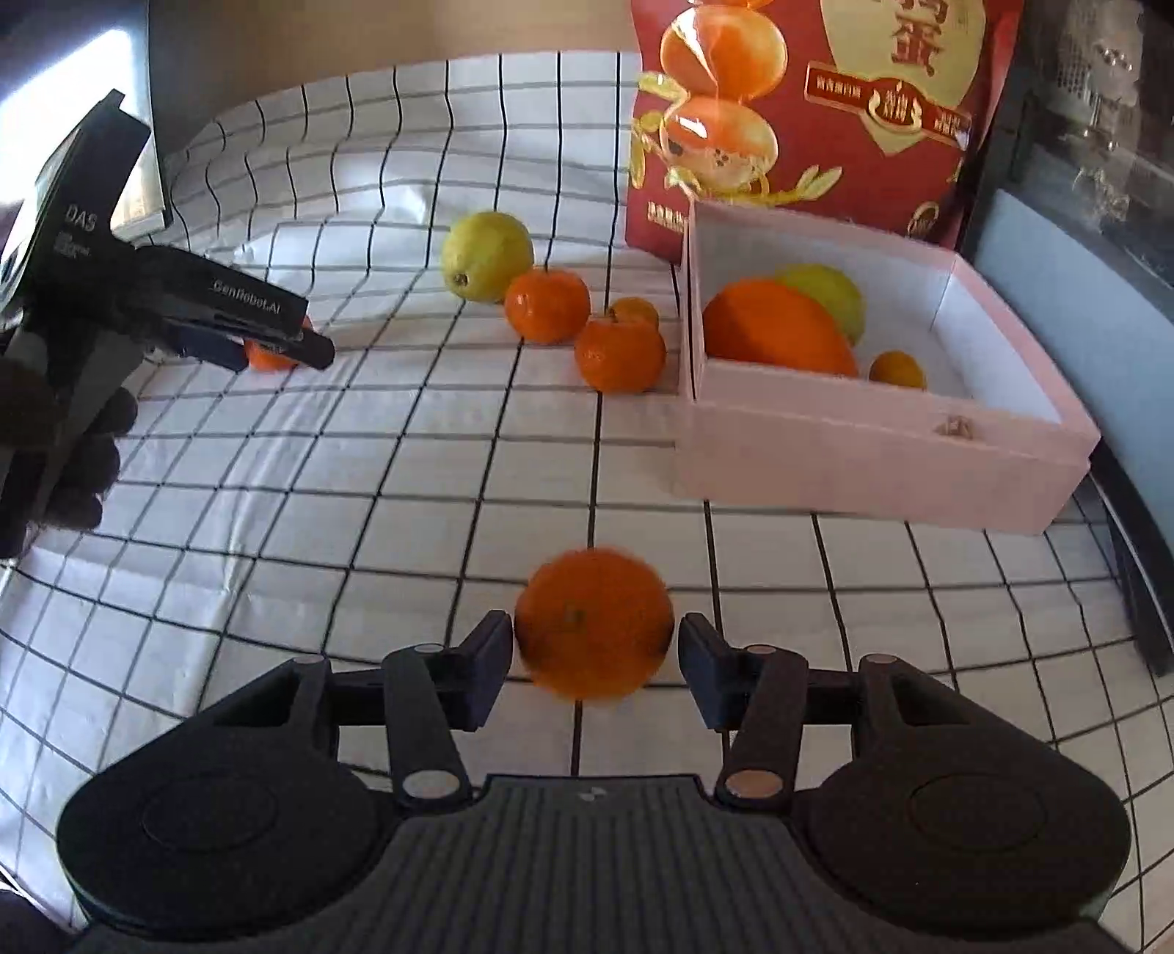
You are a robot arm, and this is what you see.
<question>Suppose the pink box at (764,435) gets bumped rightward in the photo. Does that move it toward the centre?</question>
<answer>no</answer>
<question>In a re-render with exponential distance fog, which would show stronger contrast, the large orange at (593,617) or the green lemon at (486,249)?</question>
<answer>the large orange</answer>
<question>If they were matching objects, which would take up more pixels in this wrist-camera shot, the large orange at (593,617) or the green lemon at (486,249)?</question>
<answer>the large orange</answer>
